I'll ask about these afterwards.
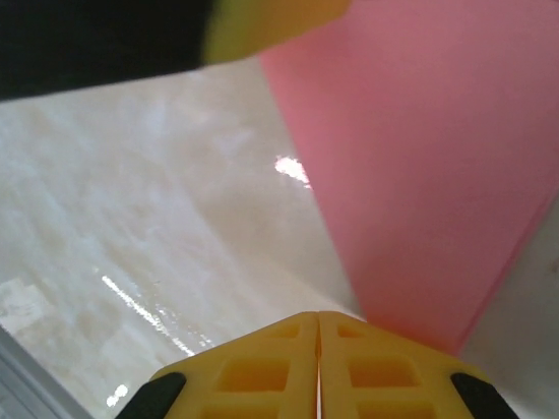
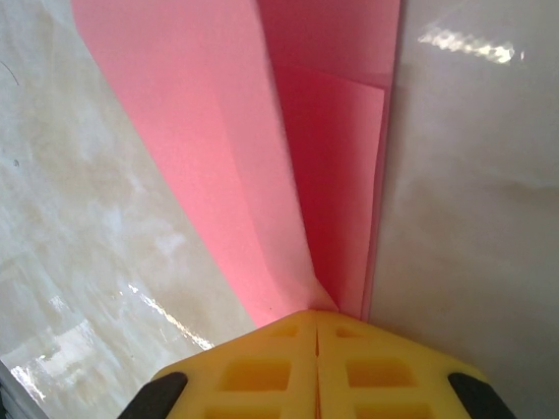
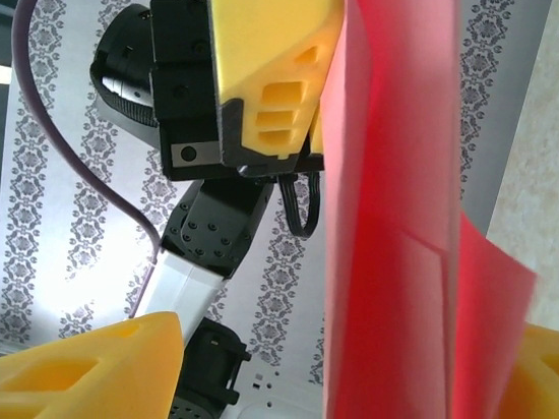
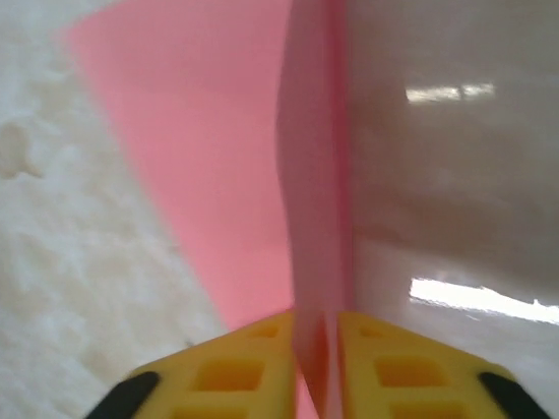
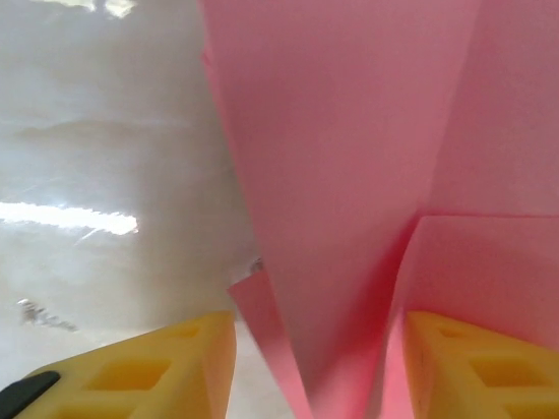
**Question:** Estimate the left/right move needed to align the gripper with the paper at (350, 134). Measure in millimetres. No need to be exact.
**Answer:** That's 6 mm to the right.

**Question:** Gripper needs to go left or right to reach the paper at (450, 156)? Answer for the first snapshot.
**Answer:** Looks like right.

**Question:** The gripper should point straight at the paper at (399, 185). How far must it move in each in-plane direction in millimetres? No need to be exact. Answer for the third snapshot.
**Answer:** Jog 13 mm to the right and 43 mm up.

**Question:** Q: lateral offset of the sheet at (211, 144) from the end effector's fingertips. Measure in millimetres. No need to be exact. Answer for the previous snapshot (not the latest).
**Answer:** 35 mm to the left.

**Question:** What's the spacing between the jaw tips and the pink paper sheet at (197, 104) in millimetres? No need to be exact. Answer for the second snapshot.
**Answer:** About 60 mm from the pink paper sheet at (197, 104).

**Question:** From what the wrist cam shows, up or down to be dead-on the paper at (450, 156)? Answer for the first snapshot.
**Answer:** Direction: up.

